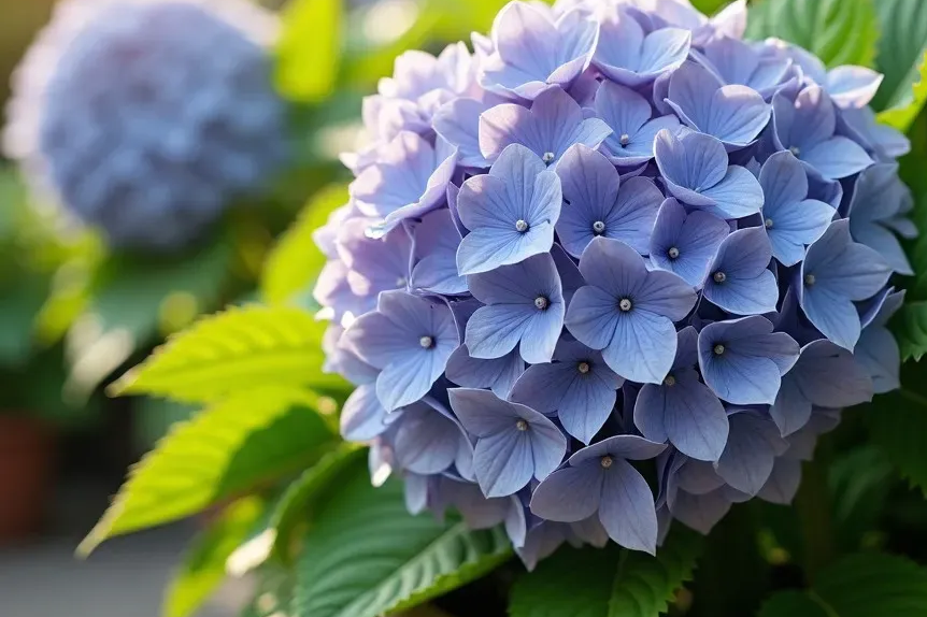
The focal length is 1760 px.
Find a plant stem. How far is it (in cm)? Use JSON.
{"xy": [815, 516], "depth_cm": 53.0}
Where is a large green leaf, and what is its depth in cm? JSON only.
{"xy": [219, 457], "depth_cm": 56.1}
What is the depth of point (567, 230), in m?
0.443
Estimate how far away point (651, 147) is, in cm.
45.3
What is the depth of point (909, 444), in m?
0.508
